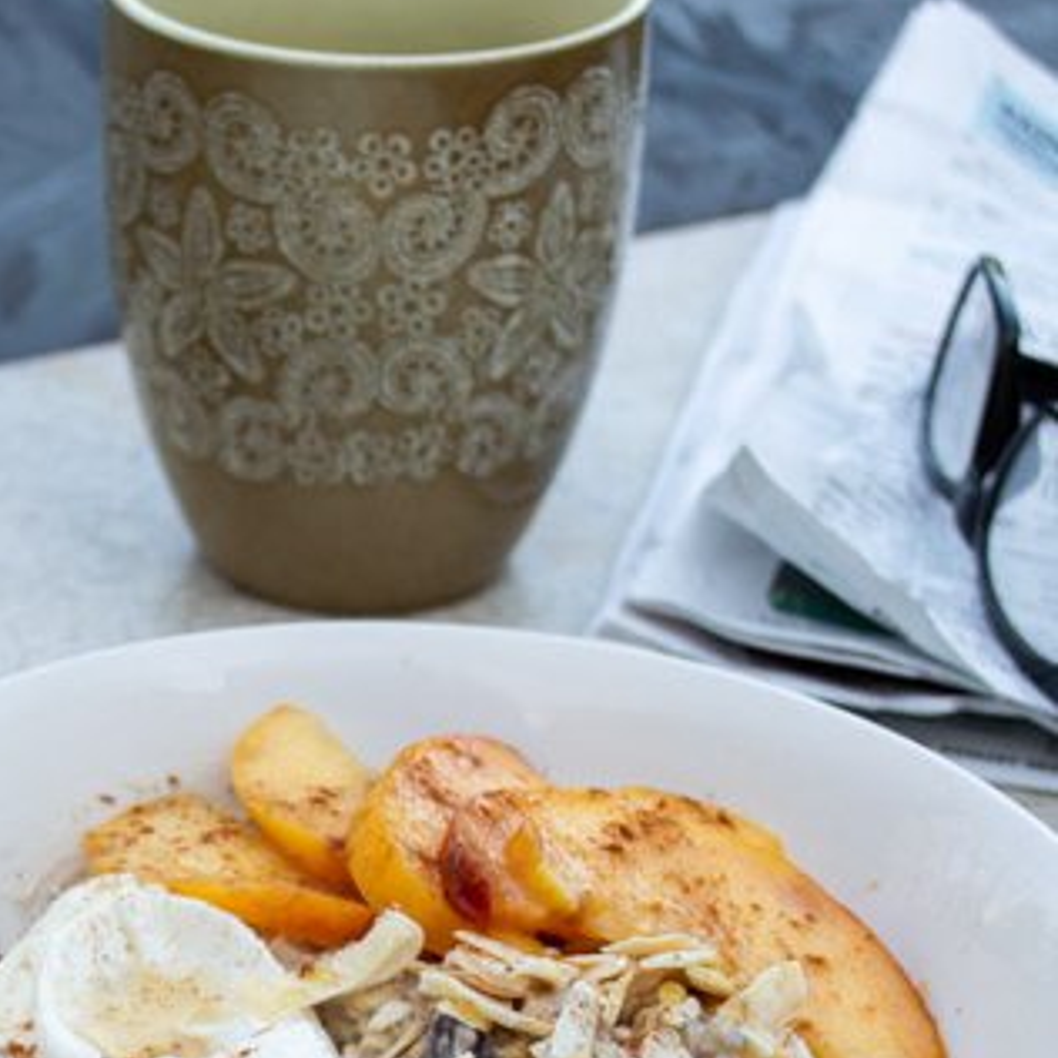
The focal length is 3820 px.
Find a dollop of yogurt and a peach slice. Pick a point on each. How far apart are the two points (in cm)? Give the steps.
Dollop of yogurt: pixel (159, 1032), depth: about 49.5 cm
Peach slice: pixel (711, 902), depth: about 52.1 cm
Difference in the image plane: about 7.7 cm
Depth difference = 52.1 - 49.5 = 2.6 cm
Distance = sqrt(difference in the image plane^2 + depth difference^2) = sqrt(7.7^2 + 2.6^2) = 8.1 cm
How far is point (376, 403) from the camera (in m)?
0.617
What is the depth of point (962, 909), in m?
0.523
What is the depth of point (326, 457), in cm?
62.7
